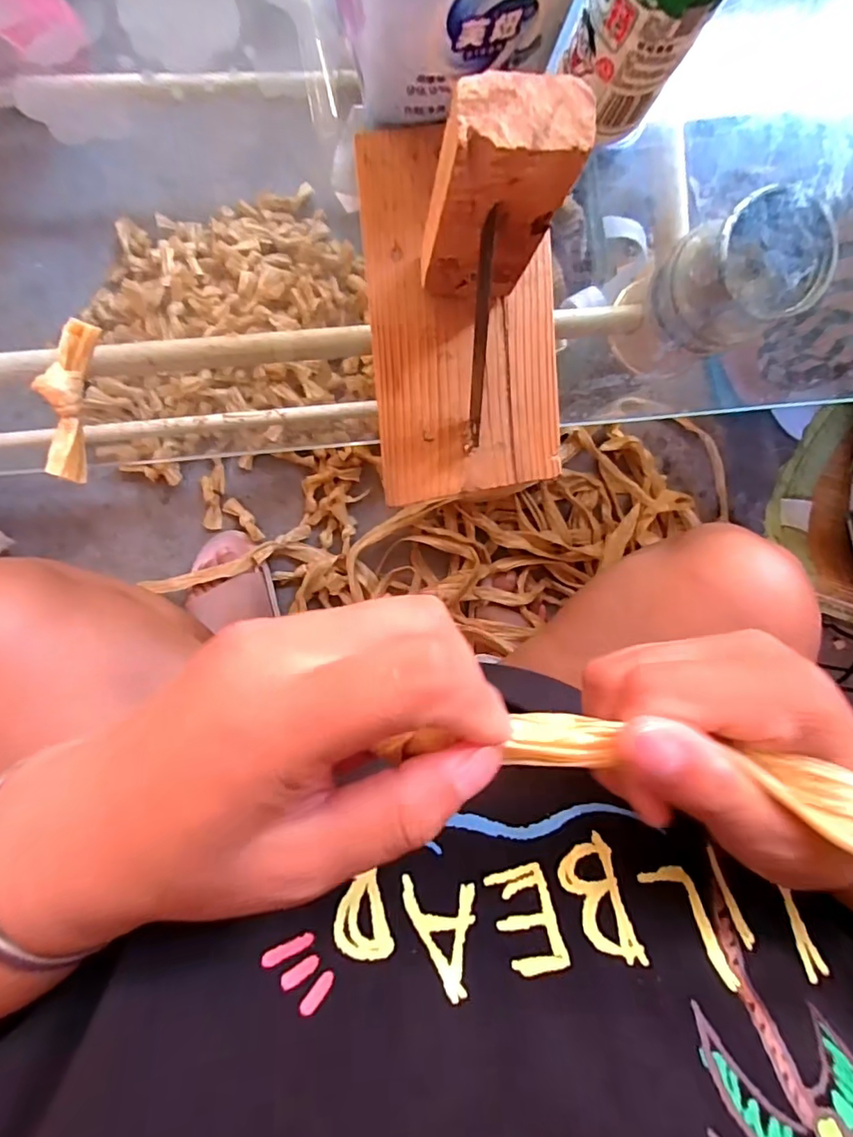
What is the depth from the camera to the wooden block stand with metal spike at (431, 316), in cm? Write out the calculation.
Opposite edges: (477, 74), (507, 489)
Actual size across the line of sight ≈ 16.2 cm
Size in pixels = √((507 − 477)² + (489 − 74)²) = 416 px
Focal length ≈ 540 px
Depth = focal length × actual size ÷ size in pixels = 540 × 16.2 ÷ 416 = 21.0 cm
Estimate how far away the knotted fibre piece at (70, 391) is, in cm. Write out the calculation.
Opposite edges: (70, 318), (54, 477)
Actual size across the line of sight ≈ 7.7 cm
Size in pixels = √((70 − 54)² + (477 − 318)²) = 160 px
Depth = focal length × actual size ÷ size in pixels = 540 × 7.7 ÷ 160 = 26.0 cm
